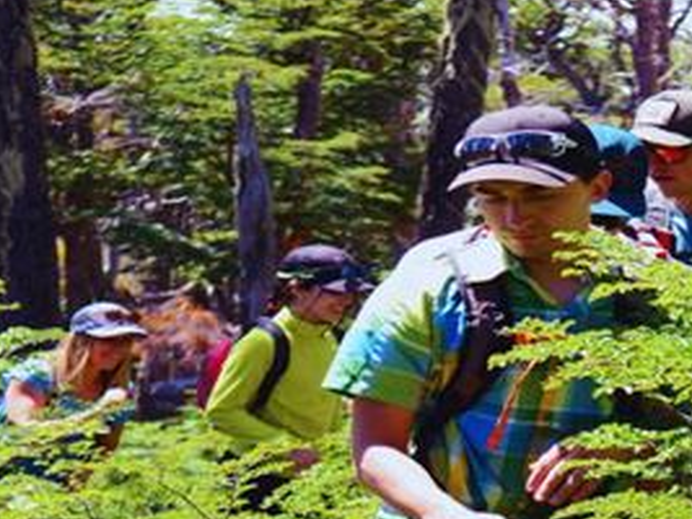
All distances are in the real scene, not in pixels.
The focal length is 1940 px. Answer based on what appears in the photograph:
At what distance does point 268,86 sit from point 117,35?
2413 millimetres

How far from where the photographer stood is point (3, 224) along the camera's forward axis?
8966mm

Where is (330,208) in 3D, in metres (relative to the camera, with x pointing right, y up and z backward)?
(-0.19, 0.62, -23.69)

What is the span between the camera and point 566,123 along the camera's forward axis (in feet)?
10.9

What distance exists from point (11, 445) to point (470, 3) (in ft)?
36.9

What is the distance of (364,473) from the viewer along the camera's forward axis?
3.16 meters

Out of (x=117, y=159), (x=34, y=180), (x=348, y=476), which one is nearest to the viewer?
(x=348, y=476)

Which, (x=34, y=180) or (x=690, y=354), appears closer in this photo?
(x=690, y=354)

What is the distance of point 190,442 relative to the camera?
5.34 meters

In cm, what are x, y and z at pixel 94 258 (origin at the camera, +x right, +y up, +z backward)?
(-337, 2, -2645)

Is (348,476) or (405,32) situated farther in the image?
(405,32)

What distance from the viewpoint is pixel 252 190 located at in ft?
59.4

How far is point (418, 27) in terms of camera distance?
84.1ft

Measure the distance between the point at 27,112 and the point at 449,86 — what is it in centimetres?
506

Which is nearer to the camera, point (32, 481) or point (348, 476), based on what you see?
point (32, 481)

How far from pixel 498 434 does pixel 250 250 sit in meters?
14.9

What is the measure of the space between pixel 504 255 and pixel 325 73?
71.9 ft

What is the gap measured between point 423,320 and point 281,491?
5.13 ft

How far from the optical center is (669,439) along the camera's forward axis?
2877mm

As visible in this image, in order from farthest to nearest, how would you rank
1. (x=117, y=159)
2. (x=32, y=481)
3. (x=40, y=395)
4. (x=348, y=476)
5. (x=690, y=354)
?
1. (x=117, y=159)
2. (x=40, y=395)
3. (x=348, y=476)
4. (x=32, y=481)
5. (x=690, y=354)

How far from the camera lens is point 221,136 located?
2420 centimetres

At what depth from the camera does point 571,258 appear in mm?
3084

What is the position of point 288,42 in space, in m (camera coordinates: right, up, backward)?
(-0.70, 2.67, -24.11)
